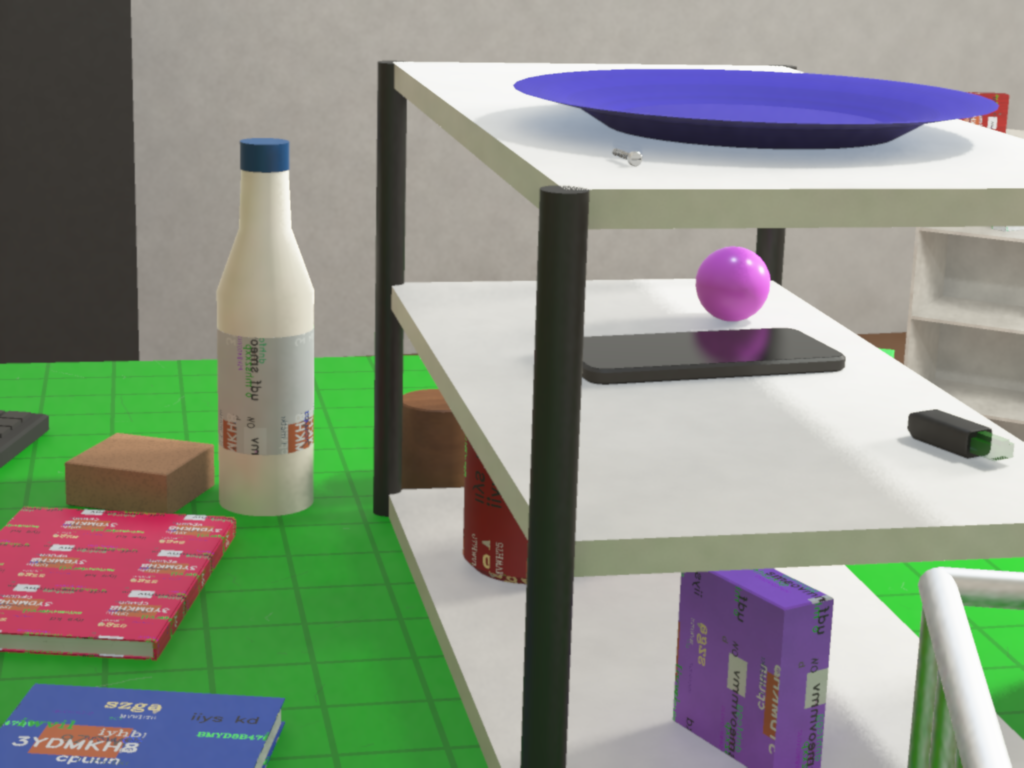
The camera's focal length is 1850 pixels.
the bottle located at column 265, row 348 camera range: 44.6 in
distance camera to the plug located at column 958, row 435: 32.2 in
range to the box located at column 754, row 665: 31.6 in
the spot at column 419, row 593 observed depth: 41.0 in
